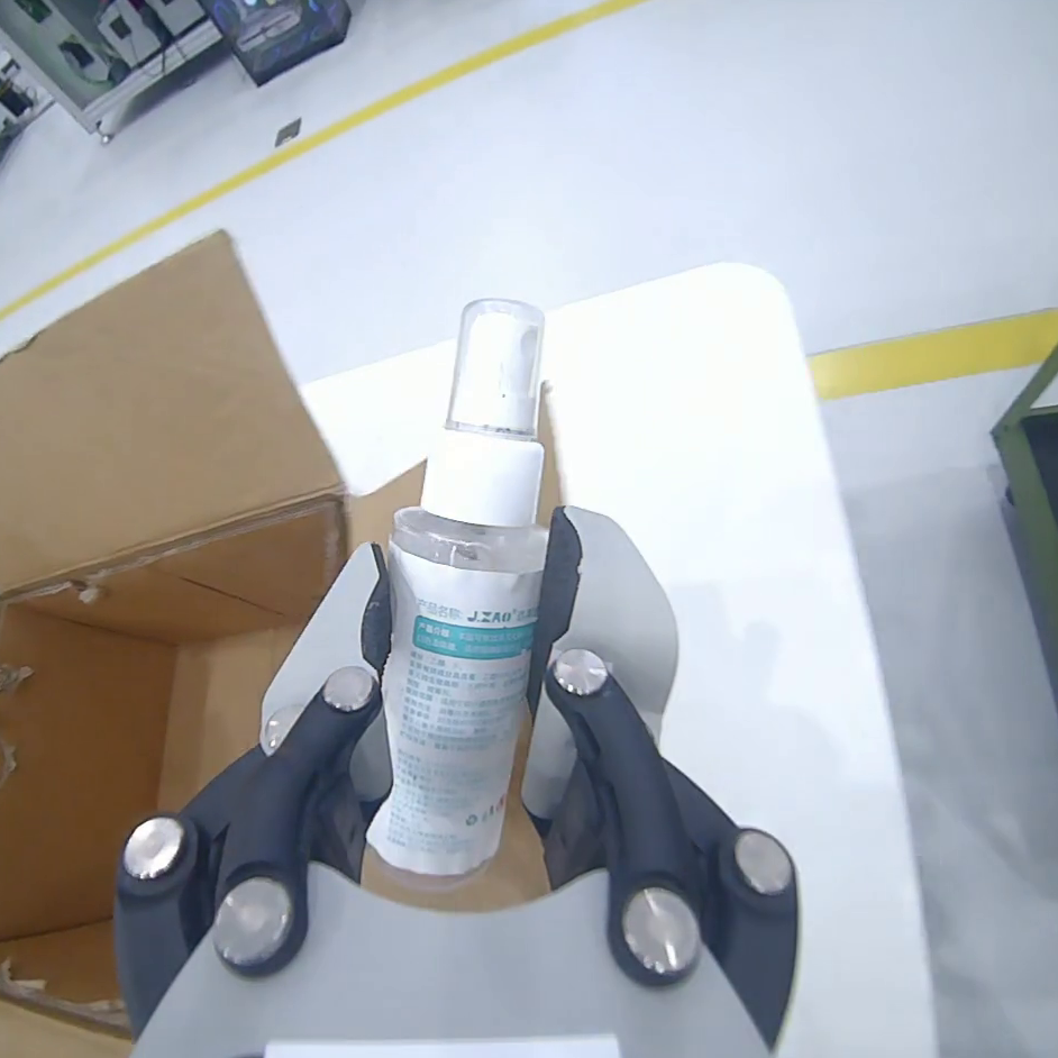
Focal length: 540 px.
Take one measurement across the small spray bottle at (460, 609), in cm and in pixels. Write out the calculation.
Real size ≈ 14.5 cm
Endpoints: (426, 886), (499, 299)
Size in the image = sqrt((499 - 426)^2 + (886 - 299)^2) = 592 px
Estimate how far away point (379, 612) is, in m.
0.115
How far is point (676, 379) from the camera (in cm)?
38.3
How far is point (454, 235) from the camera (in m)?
1.444
